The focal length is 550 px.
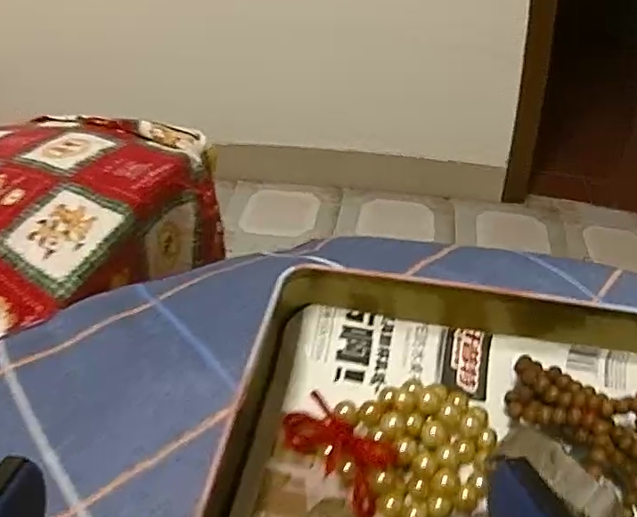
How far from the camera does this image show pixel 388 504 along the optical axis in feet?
0.63

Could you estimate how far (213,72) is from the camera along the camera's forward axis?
128.8 centimetres

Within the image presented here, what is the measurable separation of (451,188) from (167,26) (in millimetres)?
826

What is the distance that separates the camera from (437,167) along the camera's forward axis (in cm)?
137.1

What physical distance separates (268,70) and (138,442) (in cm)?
117.8

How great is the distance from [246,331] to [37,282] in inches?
6.08

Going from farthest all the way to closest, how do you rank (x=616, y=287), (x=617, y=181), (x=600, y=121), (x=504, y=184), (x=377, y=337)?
1. (x=600, y=121)
2. (x=617, y=181)
3. (x=504, y=184)
4. (x=616, y=287)
5. (x=377, y=337)

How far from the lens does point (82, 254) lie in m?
0.34

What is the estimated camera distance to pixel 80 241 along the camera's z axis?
1.163 feet

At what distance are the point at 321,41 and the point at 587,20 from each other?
1952 mm

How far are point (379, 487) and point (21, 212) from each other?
0.34m

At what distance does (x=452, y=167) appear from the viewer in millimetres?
1365

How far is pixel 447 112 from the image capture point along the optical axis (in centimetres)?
127.4

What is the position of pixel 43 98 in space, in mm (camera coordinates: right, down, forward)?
(-773, -478, 1378)

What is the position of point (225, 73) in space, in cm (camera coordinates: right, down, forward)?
(-22.0, -46.2, 128.7)

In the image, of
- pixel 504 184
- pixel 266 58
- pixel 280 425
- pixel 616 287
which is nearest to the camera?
pixel 280 425

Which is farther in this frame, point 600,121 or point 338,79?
point 600,121

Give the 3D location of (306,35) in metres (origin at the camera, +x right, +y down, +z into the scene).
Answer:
(-0.020, -0.521, 1.197)

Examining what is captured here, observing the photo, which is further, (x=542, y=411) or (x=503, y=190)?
(x=503, y=190)

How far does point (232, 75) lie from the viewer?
4.228 feet

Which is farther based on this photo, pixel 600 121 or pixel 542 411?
pixel 600 121

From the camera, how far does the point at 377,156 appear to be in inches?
54.30

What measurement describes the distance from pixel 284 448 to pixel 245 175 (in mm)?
1305
